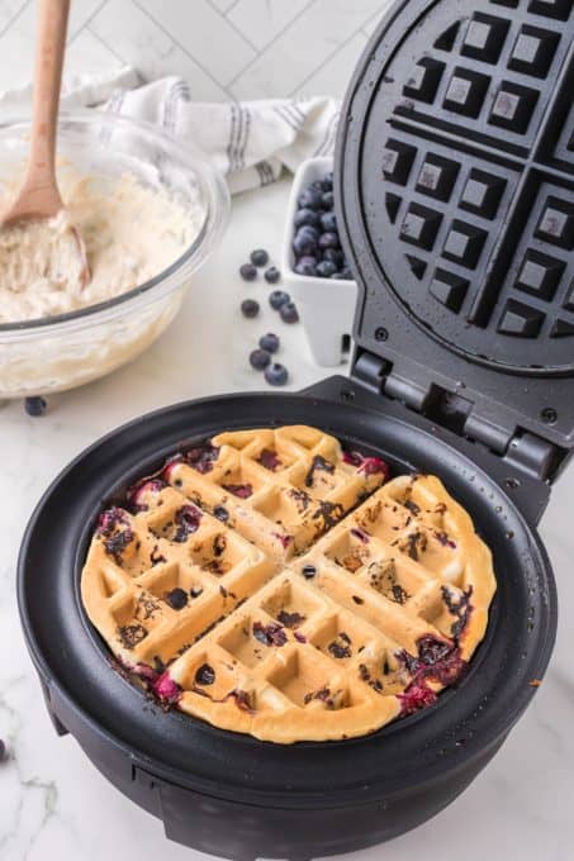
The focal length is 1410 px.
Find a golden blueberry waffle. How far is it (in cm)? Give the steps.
Position in the image: (290, 585)
Edge pixels: (85, 566), (488, 604)
Span in pixels = sqrt((488 - 85)^2 + (604 - 566)^2) = 405 px
True span ≈ 16.8 cm
Depth = focal length * true span / span in pixels = 1410 * 16.8 / 405 = 58.5 cm
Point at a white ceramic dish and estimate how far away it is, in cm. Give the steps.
Position in the image: (314, 290)
Edge pixels: (302, 163), (330, 366)
Span in pixels = sqrt((330 - 302)^2 + (366 - 163)^2) = 205 px
True span ≈ 11.4 cm
Depth = focal length * true span / span in pixels = 1410 * 11.4 / 205 = 78.4 cm
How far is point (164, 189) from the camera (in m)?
0.864
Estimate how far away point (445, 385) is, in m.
0.630
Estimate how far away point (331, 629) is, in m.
0.574
